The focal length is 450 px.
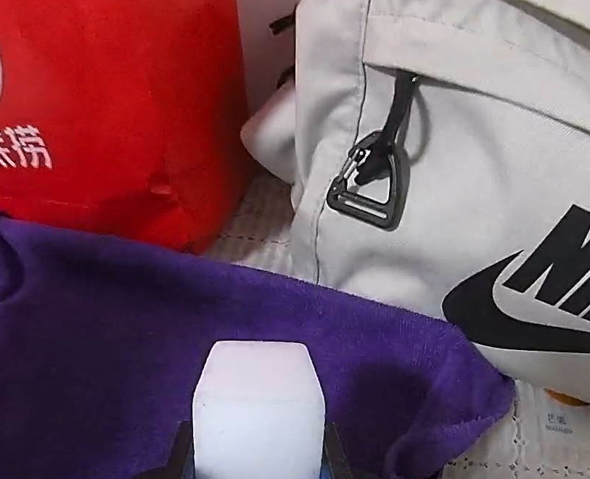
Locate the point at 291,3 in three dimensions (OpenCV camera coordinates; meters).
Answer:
(0.001, -0.155, 0.262)

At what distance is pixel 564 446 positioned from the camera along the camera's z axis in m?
0.17

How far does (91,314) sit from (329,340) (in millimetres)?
134

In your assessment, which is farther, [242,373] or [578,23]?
[578,23]

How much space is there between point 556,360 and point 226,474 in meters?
0.15

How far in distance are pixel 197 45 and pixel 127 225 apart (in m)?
0.10

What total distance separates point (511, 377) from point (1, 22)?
0.946ft

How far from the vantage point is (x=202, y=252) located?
0.26m

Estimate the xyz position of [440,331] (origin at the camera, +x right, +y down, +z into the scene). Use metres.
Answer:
(0.062, 0.037, 0.181)

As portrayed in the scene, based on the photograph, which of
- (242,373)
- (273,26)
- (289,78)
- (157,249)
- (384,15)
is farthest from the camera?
(273,26)

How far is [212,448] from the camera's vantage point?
9.0 cm

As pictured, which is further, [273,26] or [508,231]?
[273,26]

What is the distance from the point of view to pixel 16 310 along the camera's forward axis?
233 millimetres

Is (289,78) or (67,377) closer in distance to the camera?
(67,377)

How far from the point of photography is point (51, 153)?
203mm

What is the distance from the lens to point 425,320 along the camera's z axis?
185 millimetres

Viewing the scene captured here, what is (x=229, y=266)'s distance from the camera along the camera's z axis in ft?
0.69

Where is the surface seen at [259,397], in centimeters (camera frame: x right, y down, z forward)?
(-0.7, 3.4, 9.1)

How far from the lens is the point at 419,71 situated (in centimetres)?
16.2

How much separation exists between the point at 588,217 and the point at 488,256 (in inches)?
1.73

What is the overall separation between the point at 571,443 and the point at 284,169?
0.20 meters

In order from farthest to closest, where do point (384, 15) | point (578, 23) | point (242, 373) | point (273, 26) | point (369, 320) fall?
point (273, 26), point (369, 320), point (384, 15), point (578, 23), point (242, 373)

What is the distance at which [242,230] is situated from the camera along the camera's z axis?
283 millimetres
